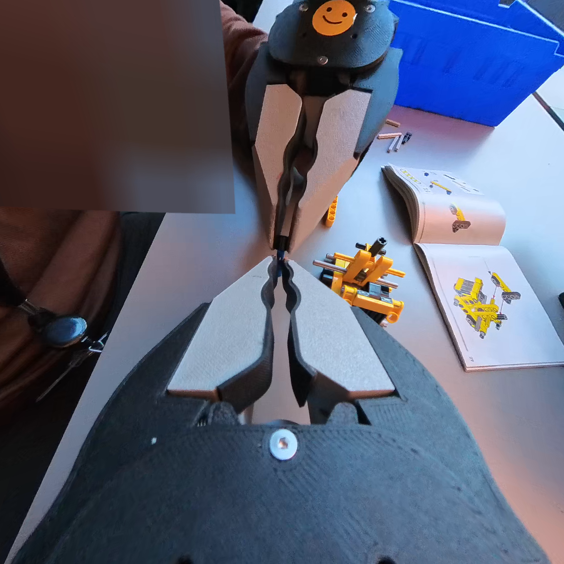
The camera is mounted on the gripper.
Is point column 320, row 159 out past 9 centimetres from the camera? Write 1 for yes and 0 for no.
1
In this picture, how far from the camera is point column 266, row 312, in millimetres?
93 millimetres
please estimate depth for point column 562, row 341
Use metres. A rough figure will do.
0.21 metres
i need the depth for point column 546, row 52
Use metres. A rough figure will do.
0.30 metres
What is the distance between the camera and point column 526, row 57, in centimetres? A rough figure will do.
31 centimetres
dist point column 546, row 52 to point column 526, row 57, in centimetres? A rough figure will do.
2 centimetres
